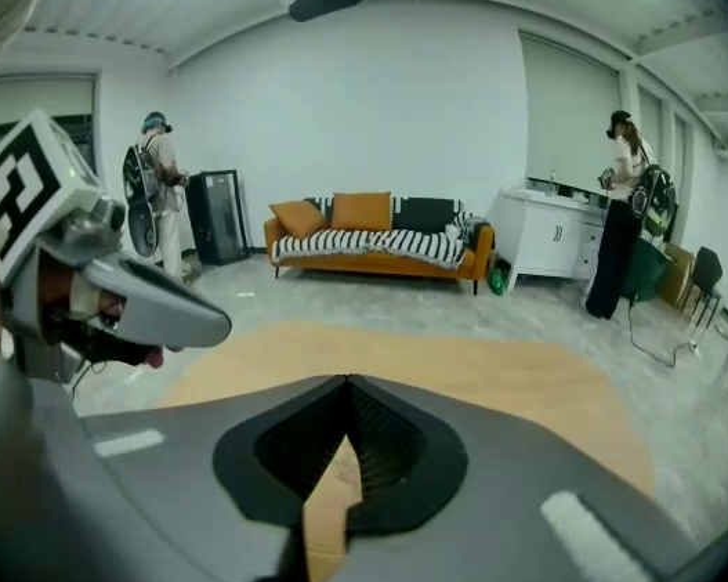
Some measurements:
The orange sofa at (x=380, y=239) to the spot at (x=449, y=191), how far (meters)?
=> 0.88 m
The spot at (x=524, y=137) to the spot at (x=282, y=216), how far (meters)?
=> 2.21 m
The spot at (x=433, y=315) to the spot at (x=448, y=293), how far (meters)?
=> 0.33 m
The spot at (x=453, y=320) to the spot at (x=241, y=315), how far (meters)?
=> 1.39 m
